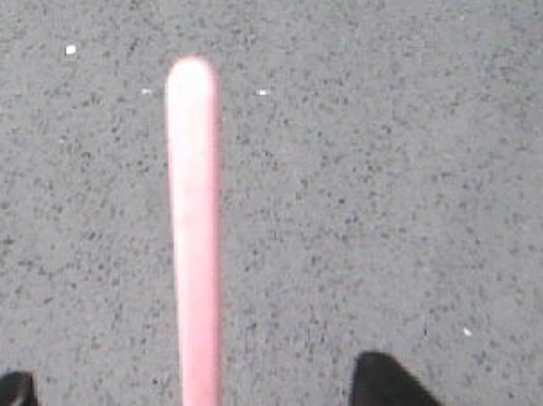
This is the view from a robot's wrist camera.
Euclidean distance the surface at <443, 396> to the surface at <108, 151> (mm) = 167
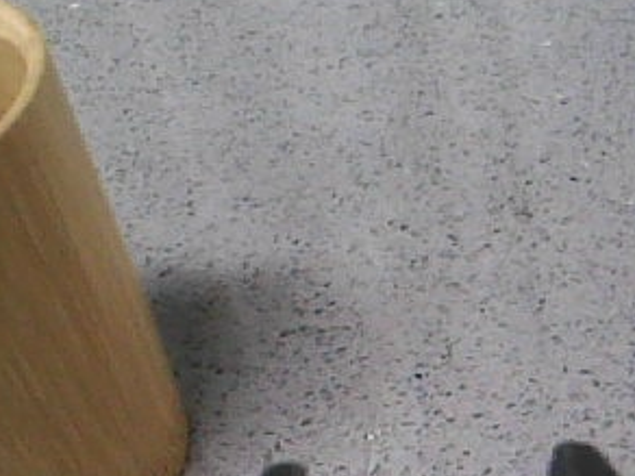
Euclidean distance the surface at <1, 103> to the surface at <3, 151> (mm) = 56
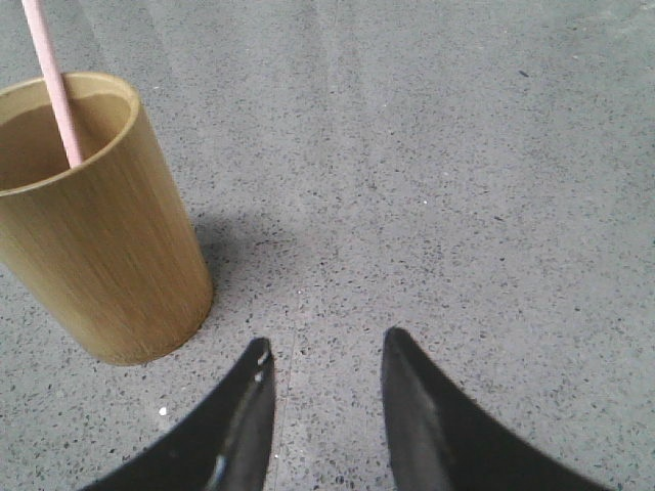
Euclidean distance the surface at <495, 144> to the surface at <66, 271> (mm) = 294
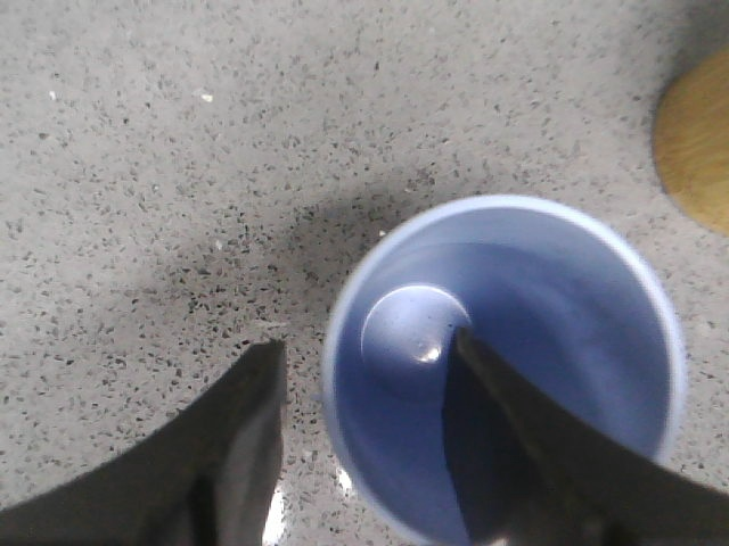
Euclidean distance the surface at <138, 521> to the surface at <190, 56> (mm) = 201
